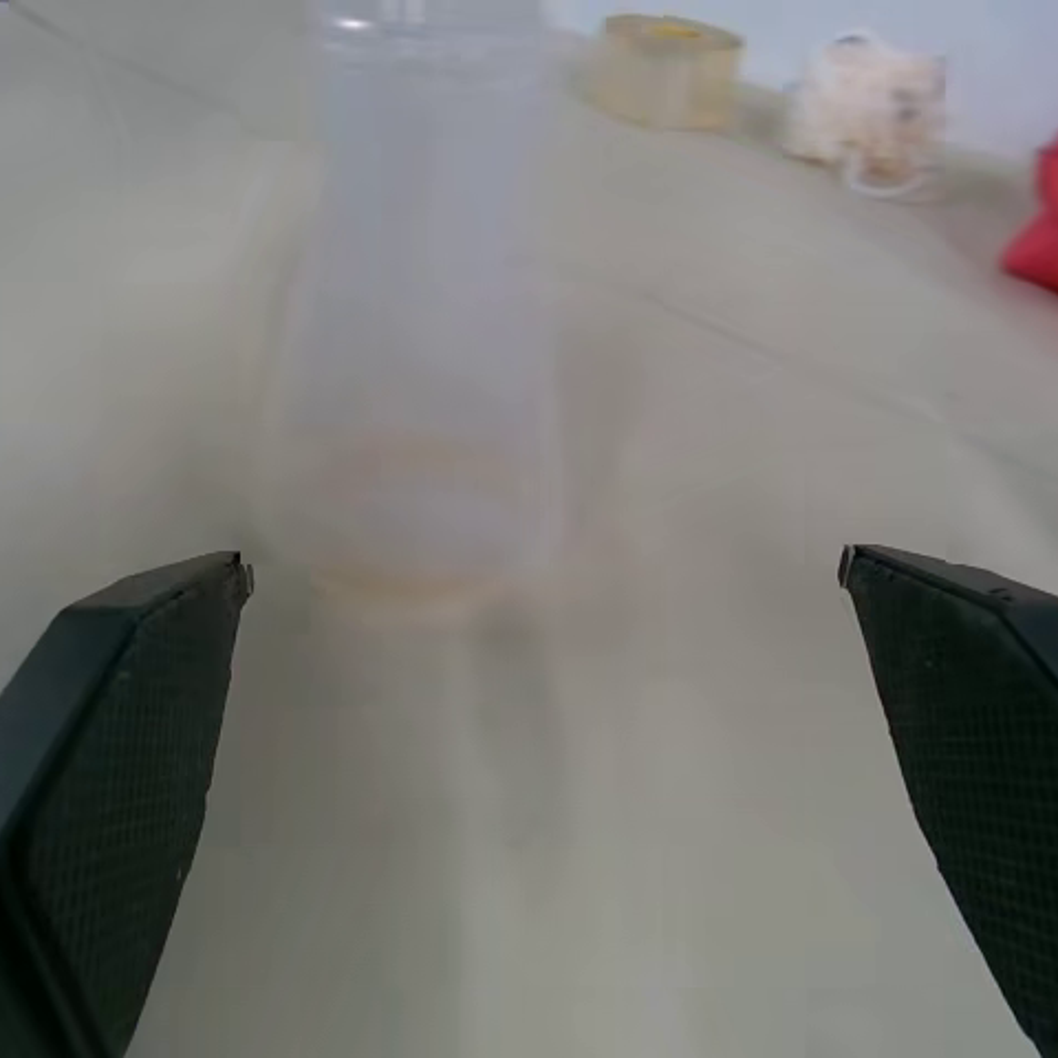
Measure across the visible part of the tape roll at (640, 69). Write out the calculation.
Actual size ≈ 10.3 cm
Edge pixels: (588, 64), (737, 80)
Size in the image = sqrt((737 - 588)^2 + (80 - 64)^2) = 150 px
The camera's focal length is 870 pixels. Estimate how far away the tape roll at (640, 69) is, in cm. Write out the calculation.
Depth = focal length * actual size / size in the image = 870 * 10.3 / 150 = 59.7 cm
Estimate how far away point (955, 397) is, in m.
0.352
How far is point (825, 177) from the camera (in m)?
0.545
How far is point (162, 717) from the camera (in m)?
0.075
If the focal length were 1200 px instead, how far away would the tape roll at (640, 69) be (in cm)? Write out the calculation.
Depth = focal length * actual size / size in the image = 1200 * 10.3 / 150 = 82.4 cm
